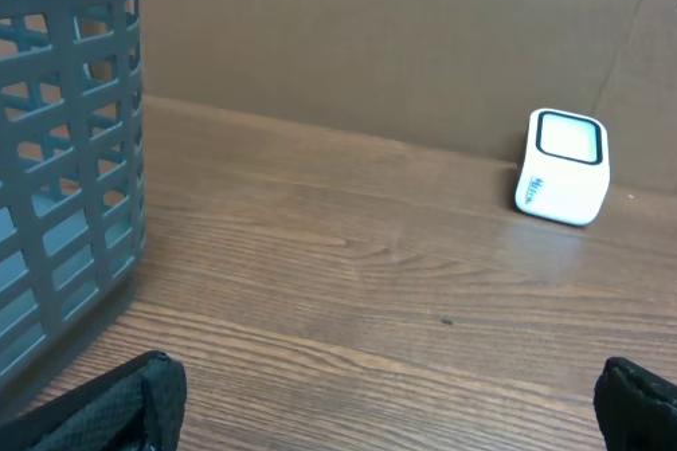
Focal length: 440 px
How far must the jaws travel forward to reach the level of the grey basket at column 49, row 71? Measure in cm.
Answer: 11.2 centimetres.
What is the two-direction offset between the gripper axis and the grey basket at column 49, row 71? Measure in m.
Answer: Left by 0.136 metres / up by 0.050 metres.
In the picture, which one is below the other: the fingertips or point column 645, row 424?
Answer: Point column 645, row 424.
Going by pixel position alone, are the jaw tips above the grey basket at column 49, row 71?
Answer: No.
